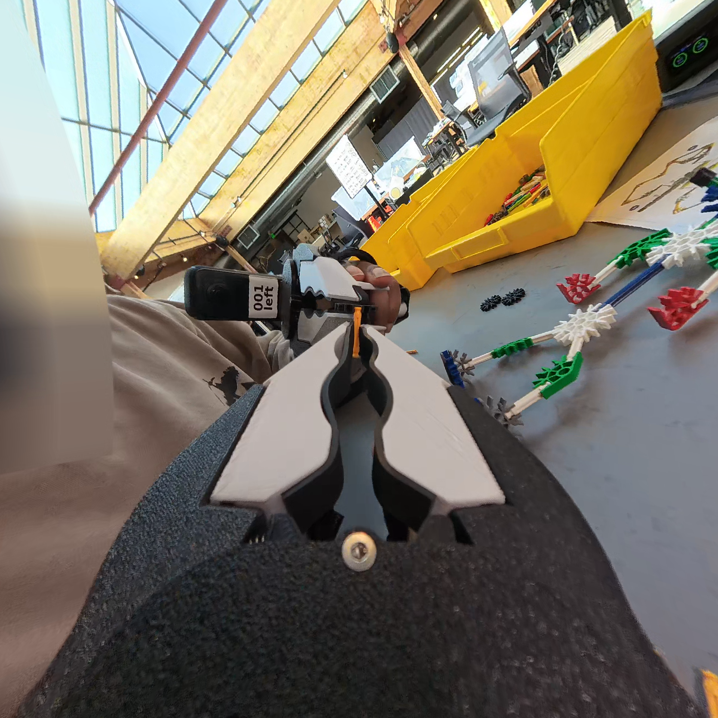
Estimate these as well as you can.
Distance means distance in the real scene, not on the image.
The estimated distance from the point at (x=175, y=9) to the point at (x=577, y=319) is 7112 millimetres.
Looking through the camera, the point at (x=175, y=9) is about 4370 millimetres away.
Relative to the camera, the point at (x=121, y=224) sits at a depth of 4935 millimetres.
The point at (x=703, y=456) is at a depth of 130 millimetres.
